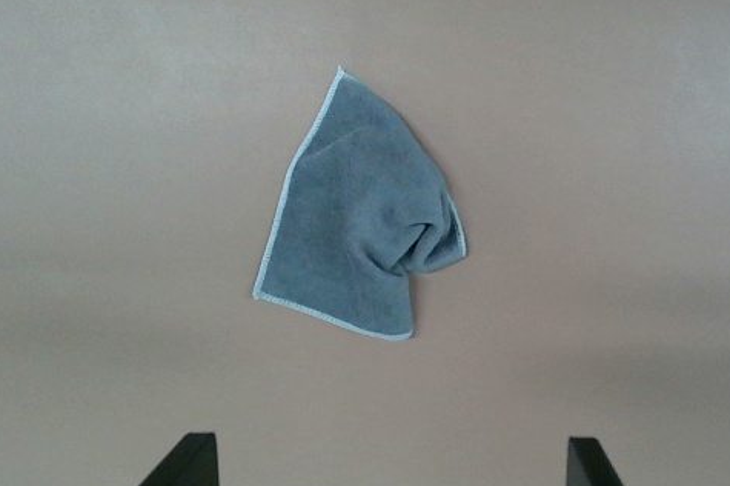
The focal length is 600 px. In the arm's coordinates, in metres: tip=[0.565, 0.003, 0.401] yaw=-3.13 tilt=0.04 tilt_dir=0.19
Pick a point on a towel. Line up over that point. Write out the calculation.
Towel: at (366, 219)
Where the gripper would land: (437, 245)
Gap right in the picture ≈ -0.061 m
Gap up in the picture ≈ 0.029 m
Picture right, in the arm's axes = (cos(yaw), sin(yaw)) = (cos(-3.13), sin(-3.13)) = (-1.000, -0.012)
Picture up, in the arm's axes = (-sin(yaw), cos(yaw)) = (0.012, -1.000)
Move = gap right × picture right + gap up × picture up = -0.061 × (-1.000, -0.012) + 0.029 × (0.012, -1.000) = (0.061, -0.028) m
Target = tip + move = (0.565, 0.003) + (0.061, -0.028) = (0.626, -0.025) m
Distance to move = √(0.061² + (-0.028)²) = 0.067 m
Lined up already (within 0.02 m)? 0.067 ≥ 0.02, so no
